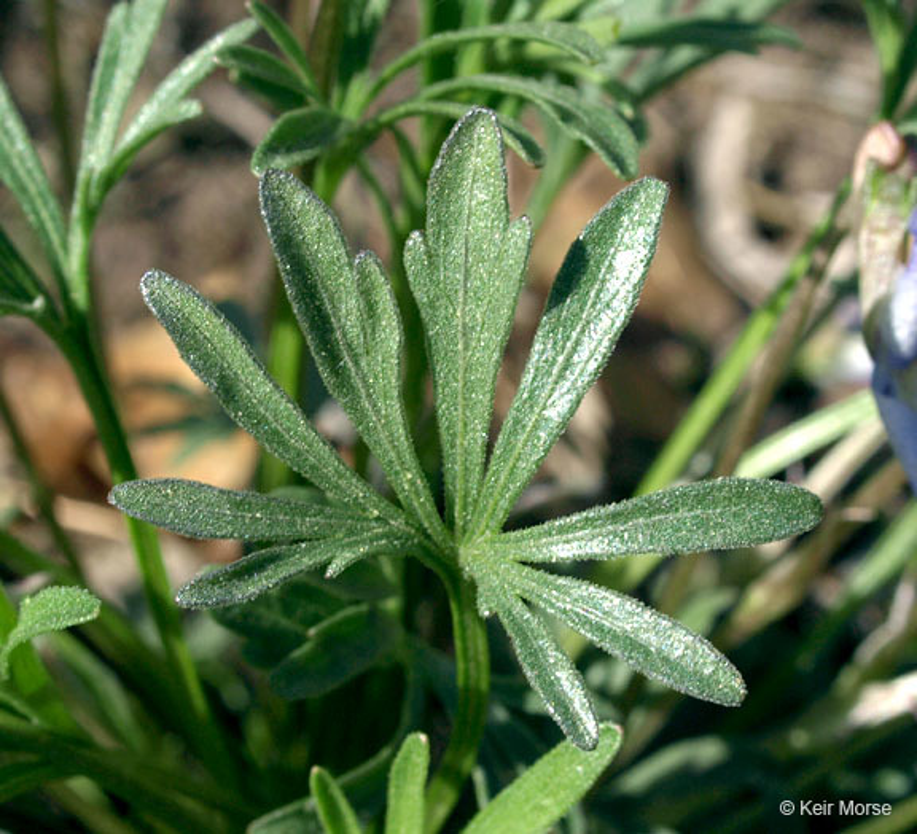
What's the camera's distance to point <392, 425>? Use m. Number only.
0.094

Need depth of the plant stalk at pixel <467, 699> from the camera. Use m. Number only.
0.102

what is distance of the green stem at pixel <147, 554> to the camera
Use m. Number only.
0.112

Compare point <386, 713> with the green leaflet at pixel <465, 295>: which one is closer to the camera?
green leaflet at pixel <465, 295>

